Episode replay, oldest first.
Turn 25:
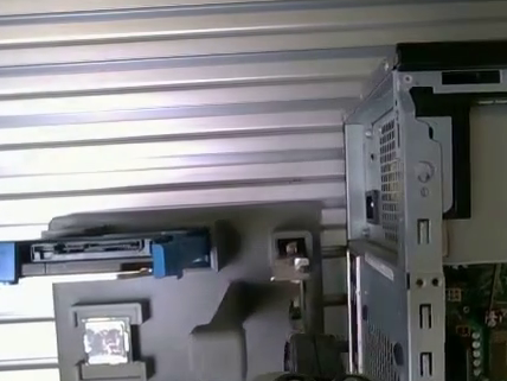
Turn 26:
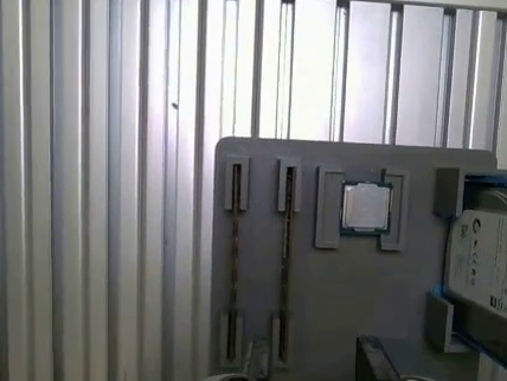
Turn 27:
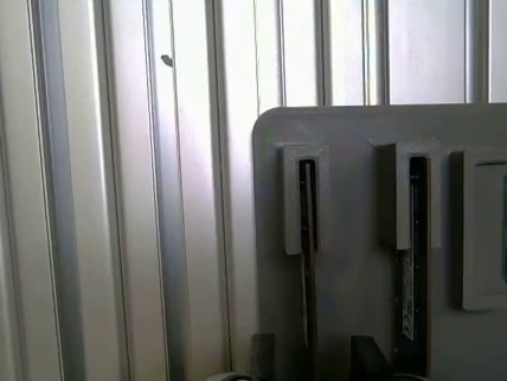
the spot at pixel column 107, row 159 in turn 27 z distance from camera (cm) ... 17.6
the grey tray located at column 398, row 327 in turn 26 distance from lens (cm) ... 33.9
